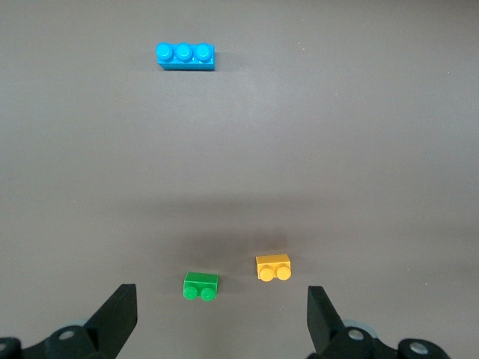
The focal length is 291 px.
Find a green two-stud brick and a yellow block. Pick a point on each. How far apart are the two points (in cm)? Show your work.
Green two-stud brick: pixel (200, 286), depth ≈ 53.9 cm
Yellow block: pixel (273, 266), depth ≈ 54.1 cm
Gap in the image plane ≈ 14.0 cm
Depth gap = 54.1 - 53.9 = 0.2 cm
Total distance = √(gap in the image plane² + depth gap²) = √(14.0² + 0.2²) = 14.0 cm
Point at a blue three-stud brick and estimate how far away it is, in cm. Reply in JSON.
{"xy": [184, 56], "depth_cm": 47.2}
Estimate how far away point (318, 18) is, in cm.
51.2
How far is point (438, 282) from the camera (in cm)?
59.7
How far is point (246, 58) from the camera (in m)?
0.519
